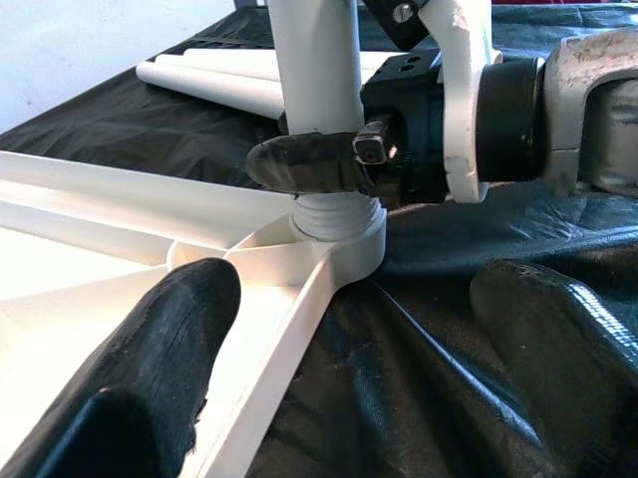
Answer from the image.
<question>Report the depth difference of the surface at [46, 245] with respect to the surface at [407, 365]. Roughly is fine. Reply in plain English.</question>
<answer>Around 10 centimeters deeper.</answer>
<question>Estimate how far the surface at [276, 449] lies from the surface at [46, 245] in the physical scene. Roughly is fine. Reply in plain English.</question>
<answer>They're about 23 centimeters apart.</answer>
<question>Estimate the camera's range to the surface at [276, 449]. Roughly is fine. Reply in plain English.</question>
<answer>The camera is 16 centimeters from the surface at [276, 449].</answer>
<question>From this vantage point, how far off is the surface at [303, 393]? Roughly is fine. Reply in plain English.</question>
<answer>I'd estimate 17 centimeters.</answer>
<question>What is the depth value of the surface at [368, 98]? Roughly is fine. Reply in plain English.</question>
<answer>Approximately 16 centimeters.</answer>
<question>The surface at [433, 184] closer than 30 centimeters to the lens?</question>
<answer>yes</answer>
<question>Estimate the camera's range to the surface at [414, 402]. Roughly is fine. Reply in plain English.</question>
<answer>The depth is 16 centimeters.</answer>
